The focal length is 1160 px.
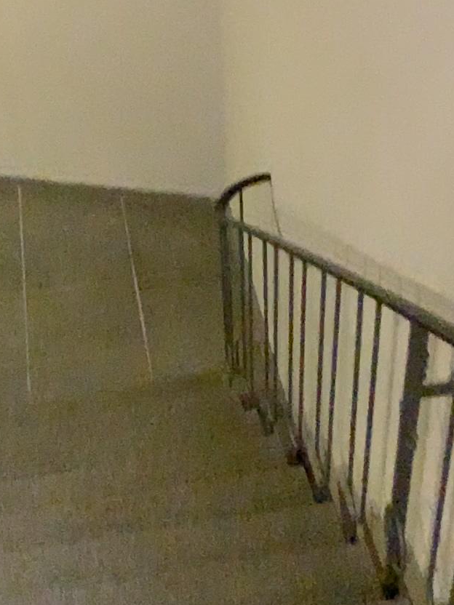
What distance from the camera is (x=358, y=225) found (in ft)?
11.2

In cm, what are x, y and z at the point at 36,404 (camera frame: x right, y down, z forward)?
(-81, 43, 487)

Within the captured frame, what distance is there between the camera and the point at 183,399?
4759 mm

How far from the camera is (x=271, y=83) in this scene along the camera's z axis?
456cm

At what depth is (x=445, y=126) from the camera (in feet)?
8.24

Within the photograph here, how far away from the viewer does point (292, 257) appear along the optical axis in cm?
376

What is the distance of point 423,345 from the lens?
2720 mm

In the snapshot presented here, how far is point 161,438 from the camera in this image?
4.36 m

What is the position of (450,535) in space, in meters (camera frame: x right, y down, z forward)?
(0.54, 0.56, 2.81)

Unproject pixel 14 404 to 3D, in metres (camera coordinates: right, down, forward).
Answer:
(-0.91, 0.44, 4.89)

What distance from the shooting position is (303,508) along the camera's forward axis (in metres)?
3.64

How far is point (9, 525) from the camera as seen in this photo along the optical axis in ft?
12.0
